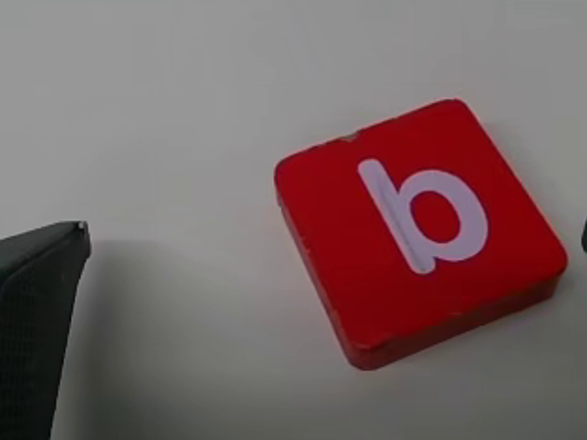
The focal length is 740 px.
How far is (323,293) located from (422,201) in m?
0.020

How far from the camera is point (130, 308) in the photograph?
0.113 meters

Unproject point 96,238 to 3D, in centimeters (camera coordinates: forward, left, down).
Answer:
(12.0, 3.2, 0.3)

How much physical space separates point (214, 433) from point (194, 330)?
16 mm

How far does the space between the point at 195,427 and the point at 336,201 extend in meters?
0.038

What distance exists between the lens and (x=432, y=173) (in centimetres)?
11.0

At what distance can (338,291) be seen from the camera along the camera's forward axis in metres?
0.102

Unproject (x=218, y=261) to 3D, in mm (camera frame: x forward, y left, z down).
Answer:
(117, 12, 6)

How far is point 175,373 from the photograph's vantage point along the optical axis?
0.355 feet

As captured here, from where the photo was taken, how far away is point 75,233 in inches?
3.75

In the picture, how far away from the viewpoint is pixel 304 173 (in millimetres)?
110

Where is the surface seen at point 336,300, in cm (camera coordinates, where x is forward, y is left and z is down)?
(10.1, -0.6, 1.1)

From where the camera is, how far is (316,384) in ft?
0.353

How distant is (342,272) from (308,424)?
2.2 centimetres

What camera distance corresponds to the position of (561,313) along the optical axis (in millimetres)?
112

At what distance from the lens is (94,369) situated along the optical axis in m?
0.109
